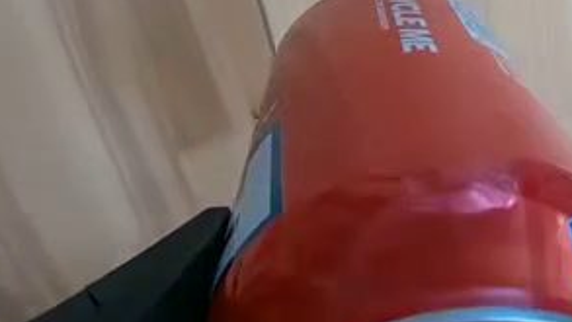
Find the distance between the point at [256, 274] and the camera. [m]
Approximately 0.078 m
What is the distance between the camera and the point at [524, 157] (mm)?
Approximately 79 mm
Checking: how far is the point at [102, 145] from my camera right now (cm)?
Approximately 35.0 cm
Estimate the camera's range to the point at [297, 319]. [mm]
Approximately 72 mm
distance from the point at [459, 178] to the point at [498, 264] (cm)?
Approximately 1.2 cm
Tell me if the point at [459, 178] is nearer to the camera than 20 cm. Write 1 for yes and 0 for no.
1
